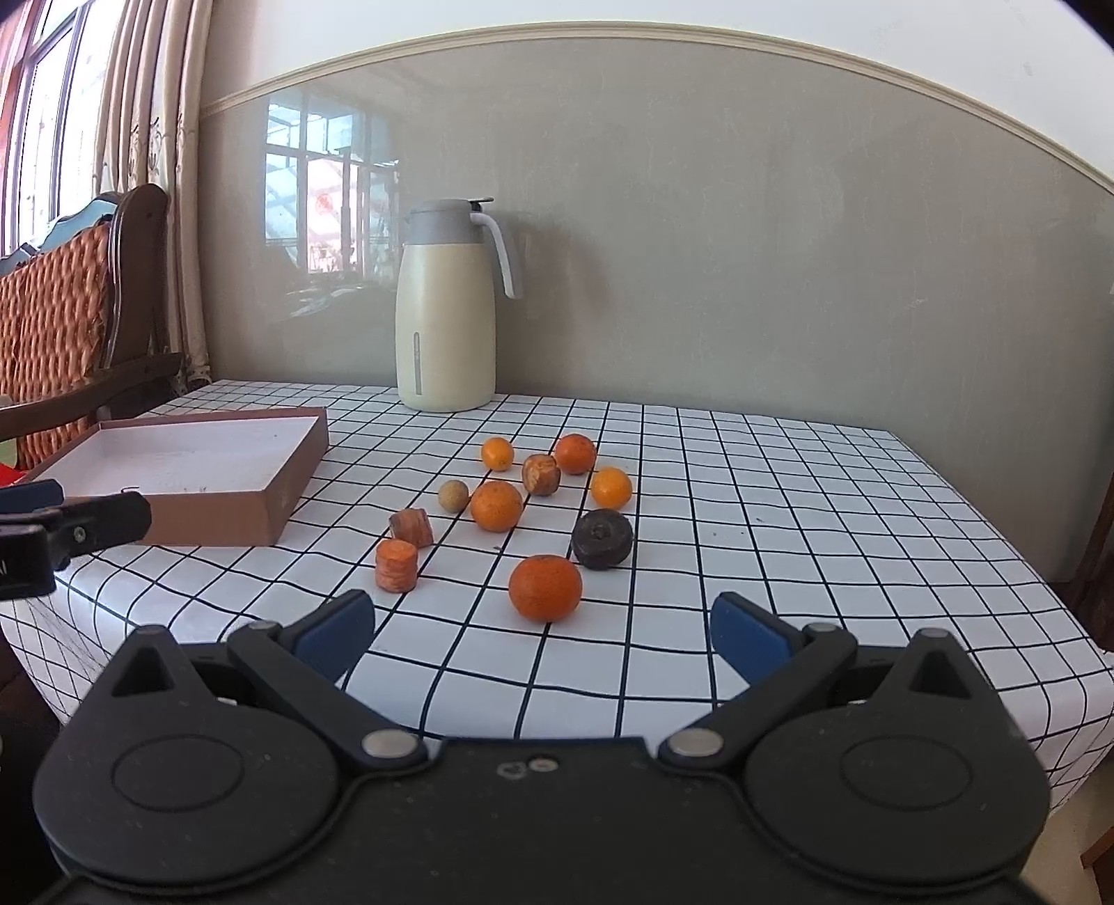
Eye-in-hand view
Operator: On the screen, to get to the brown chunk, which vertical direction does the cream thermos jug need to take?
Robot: down
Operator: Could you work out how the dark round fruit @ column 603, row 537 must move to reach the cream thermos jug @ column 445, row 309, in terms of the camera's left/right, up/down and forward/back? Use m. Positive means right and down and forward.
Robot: -0.16, -0.25, 0.26
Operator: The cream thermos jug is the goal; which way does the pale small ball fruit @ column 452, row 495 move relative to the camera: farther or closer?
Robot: farther
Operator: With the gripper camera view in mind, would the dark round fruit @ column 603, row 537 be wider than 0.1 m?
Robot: no
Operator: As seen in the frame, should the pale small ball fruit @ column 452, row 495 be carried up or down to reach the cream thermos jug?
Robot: up
